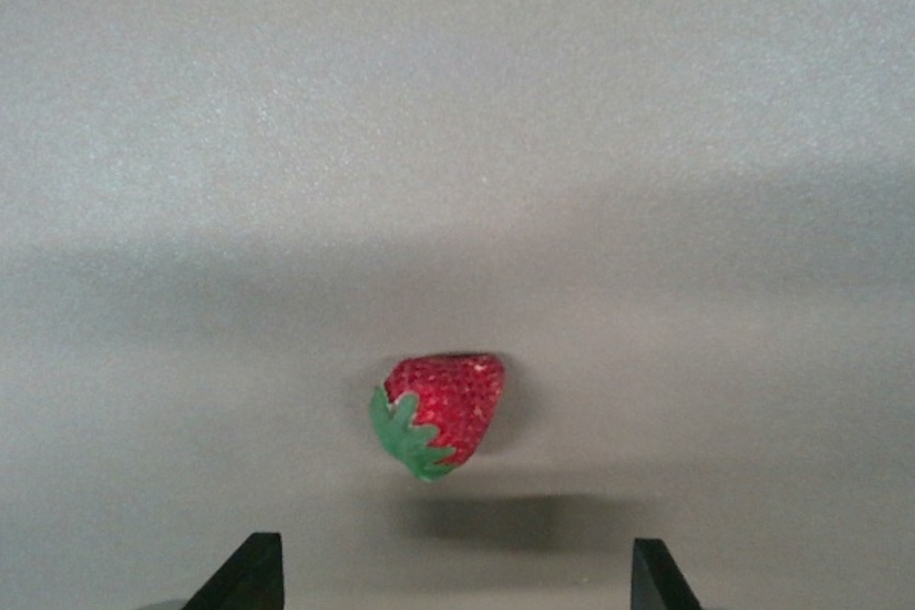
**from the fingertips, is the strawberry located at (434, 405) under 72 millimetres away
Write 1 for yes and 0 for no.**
1

